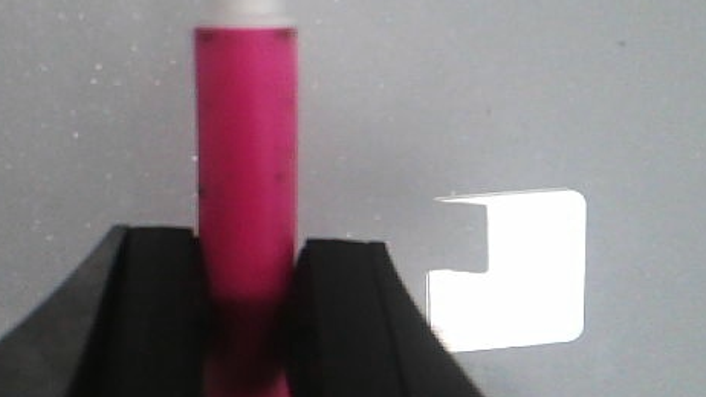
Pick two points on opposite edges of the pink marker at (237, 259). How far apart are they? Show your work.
True size: about 1.3 cm
Endpoints: (205, 259), (292, 259)
Apparent size = 292 - 205 = 87 px
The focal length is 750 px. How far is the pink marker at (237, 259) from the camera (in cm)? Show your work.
Depth = focal length * true size / apparent size = 750 * 1.3 / 87 = 11.2 cm
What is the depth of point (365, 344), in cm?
8.9
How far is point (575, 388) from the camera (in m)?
0.14
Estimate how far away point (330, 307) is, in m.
0.10
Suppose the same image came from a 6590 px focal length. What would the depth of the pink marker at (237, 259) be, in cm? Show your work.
Depth = focal length * true size / apparent size = 6590 * 1.3 / 87 = 98.5 cm
